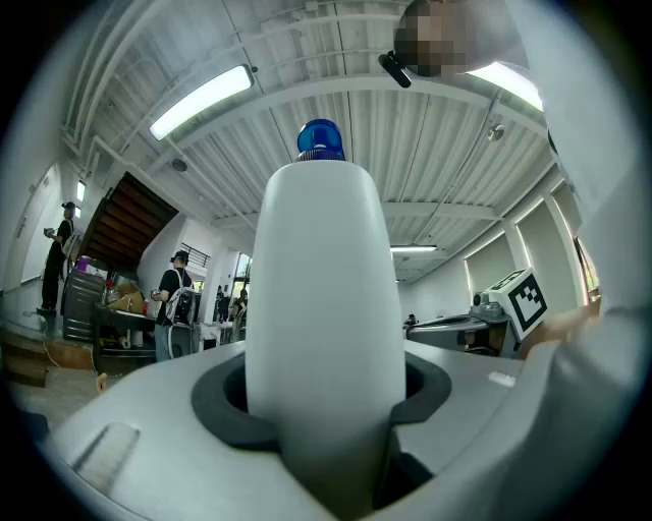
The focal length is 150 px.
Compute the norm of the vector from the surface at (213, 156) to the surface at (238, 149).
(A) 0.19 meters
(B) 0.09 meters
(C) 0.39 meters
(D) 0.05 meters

C

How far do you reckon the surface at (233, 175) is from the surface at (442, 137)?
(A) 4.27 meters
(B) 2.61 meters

B

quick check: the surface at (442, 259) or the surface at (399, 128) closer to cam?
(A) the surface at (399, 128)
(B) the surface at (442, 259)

A

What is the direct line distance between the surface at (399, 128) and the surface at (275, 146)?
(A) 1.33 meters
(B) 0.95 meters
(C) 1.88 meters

A

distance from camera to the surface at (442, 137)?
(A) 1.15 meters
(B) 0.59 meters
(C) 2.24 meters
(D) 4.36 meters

A

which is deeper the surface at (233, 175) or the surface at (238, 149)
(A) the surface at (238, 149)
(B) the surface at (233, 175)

B

